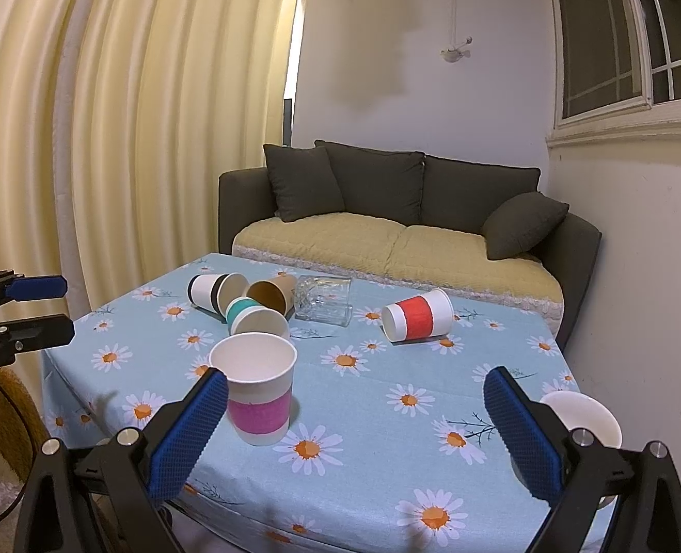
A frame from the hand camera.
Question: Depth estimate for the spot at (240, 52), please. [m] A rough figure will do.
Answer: Depth: 1.19 m.

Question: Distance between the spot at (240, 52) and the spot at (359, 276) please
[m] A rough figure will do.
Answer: 1.23 m

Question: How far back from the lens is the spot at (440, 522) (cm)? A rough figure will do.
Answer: I'd say 19 cm.

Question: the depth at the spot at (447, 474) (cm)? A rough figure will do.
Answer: It's roughly 24 cm from the lens.

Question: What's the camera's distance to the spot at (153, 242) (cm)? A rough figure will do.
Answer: Roughly 106 cm from the viewpoint.

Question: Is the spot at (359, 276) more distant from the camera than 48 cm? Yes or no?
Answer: yes

